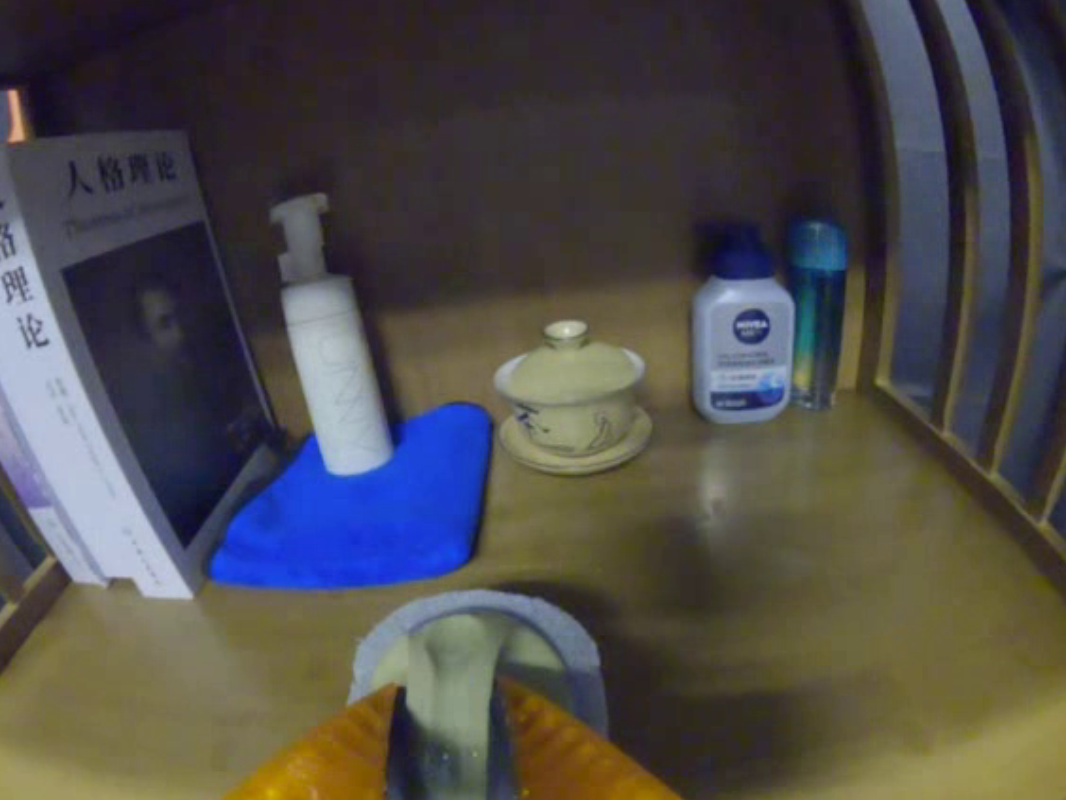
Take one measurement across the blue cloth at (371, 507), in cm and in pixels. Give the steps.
Actual size ≈ 14.3 cm
Opposite edges: (222, 543), (485, 480)
Apparent size = √((485 − 222)² + (543 − 480)²) = 270 px
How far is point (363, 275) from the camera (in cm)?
36.1
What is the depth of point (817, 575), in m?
0.232
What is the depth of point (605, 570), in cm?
26.8
